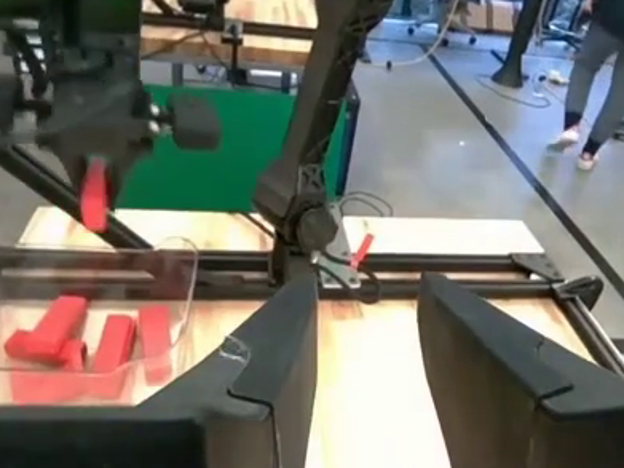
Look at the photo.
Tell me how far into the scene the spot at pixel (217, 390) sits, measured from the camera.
0.062 m

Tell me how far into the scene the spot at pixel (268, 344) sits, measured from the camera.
0.073 m

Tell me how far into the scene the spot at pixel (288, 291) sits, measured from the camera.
0.095 m

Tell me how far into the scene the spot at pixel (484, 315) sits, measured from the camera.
0.084 m

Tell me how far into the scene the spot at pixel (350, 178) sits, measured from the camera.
2.664 m

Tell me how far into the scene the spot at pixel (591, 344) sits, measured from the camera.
0.647 m

